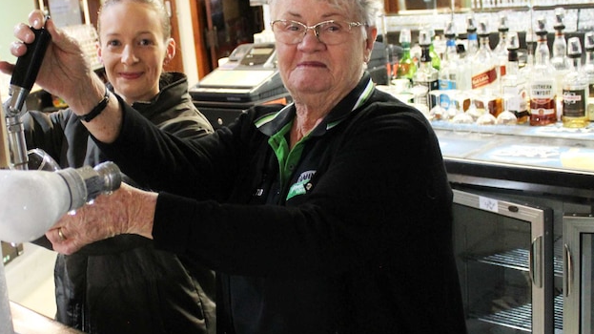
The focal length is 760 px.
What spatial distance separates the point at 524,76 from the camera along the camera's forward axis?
2898 millimetres

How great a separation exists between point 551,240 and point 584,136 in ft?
1.88

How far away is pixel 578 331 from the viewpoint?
7.44ft

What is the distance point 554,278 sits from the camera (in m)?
2.37

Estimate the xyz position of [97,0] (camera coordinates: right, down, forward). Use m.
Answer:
(-2.13, -1.78, 8.02)

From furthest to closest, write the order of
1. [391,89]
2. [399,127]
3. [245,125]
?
[391,89] > [245,125] > [399,127]

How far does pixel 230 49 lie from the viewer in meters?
8.15

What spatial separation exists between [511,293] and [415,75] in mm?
1039

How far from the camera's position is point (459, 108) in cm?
303

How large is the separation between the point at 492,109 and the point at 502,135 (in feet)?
0.57

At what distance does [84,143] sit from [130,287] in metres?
0.42

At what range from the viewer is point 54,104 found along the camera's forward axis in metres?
6.04

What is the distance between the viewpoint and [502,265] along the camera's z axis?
8.62 feet

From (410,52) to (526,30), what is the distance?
1.81 feet

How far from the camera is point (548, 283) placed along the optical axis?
220cm

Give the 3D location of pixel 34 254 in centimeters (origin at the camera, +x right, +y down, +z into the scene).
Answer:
(-121, 40, 350)

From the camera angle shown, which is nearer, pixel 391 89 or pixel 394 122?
pixel 394 122

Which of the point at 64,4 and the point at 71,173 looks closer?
the point at 71,173

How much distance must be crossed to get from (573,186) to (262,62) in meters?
1.99

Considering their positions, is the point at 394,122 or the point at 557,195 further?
the point at 557,195

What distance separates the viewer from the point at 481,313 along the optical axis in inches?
108

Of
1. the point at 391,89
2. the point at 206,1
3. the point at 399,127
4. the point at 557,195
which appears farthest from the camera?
the point at 206,1

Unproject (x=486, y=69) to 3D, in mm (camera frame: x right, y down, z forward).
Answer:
(759, -391, 3030)
